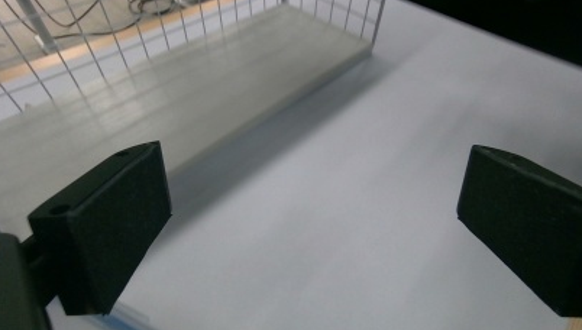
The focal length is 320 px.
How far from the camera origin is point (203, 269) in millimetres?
212

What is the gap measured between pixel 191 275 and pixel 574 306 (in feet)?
0.642

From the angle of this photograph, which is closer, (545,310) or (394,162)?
(545,310)

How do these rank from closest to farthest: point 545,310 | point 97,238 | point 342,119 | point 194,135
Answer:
point 97,238 → point 545,310 → point 194,135 → point 342,119

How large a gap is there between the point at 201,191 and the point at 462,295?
202 mm

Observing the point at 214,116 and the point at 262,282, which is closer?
the point at 262,282

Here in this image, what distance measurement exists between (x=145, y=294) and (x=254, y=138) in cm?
15.3

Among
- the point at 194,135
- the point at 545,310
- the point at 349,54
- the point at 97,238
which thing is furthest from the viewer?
the point at 349,54

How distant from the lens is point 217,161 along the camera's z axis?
272mm

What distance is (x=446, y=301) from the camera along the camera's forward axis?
0.204 metres

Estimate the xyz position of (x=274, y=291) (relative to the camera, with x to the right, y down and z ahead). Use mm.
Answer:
(-11, 82, 204)

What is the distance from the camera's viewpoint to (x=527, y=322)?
0.653 feet

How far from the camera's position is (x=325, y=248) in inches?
8.88

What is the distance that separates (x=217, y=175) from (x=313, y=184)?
3.14 inches

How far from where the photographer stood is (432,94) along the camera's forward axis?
1.132 ft

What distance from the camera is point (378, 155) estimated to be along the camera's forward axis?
0.935 ft

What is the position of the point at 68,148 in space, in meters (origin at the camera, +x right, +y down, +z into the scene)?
(-0.183, -0.014, 0.257)

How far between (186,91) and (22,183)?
0.150 metres

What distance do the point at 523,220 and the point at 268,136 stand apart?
0.777 ft

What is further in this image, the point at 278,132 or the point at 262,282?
the point at 278,132

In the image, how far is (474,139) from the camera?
0.304 m

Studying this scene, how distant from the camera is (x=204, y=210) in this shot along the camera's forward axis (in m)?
0.241

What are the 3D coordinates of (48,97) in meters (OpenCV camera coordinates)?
(-0.236, -0.066, 0.304)
